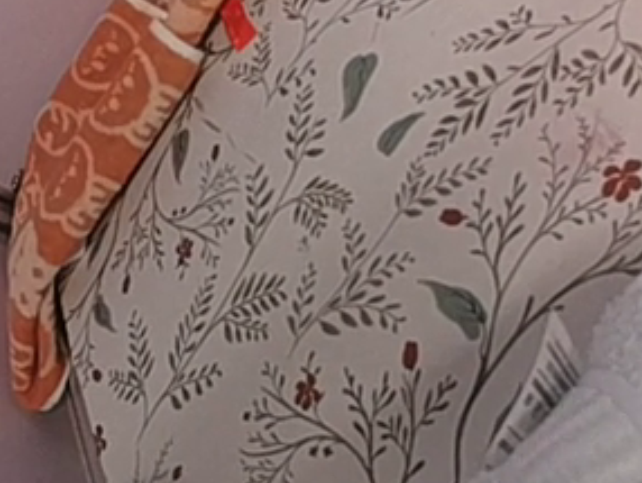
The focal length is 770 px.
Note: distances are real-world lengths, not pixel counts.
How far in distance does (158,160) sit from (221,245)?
0.287 ft

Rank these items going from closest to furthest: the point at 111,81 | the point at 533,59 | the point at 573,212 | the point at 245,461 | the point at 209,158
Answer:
the point at 573,212
the point at 533,59
the point at 245,461
the point at 209,158
the point at 111,81

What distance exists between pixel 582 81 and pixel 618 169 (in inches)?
1.44

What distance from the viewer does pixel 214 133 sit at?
1.248 feet

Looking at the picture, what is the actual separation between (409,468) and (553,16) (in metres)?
0.167

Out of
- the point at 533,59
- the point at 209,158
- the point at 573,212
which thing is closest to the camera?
the point at 573,212

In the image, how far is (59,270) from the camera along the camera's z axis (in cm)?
41.7

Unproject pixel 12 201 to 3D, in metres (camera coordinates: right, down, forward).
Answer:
(-0.238, -0.031, 0.558)

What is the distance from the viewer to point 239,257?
13.32 inches

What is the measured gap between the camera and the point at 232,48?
39.5cm

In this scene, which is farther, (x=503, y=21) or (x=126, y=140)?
(x=126, y=140)

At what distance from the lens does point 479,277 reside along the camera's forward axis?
25.2 centimetres

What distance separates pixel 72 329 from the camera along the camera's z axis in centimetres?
41.6

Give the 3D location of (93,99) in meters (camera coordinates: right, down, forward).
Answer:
(-0.134, -0.083, 0.432)

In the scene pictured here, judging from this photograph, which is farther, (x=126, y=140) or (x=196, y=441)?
(x=126, y=140)

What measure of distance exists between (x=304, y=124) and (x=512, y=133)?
0.354ft

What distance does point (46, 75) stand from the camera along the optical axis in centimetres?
50.8

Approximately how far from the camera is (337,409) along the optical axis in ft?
0.897

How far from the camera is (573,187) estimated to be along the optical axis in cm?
23.8

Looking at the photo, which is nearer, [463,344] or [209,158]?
[463,344]

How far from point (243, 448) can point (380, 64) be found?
6.62 inches

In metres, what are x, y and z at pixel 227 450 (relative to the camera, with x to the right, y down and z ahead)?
(-0.038, 0.086, 0.305)

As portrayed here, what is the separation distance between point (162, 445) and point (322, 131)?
15.7 cm
